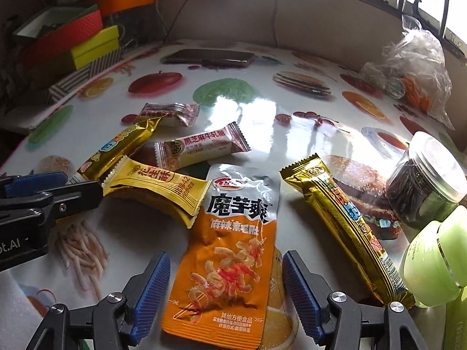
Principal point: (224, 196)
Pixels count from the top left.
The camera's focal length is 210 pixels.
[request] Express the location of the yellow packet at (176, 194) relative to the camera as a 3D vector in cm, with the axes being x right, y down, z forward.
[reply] (-2.9, -0.3, 12.7)
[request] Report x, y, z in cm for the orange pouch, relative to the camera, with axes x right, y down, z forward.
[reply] (-0.3, 5.1, 10.4)
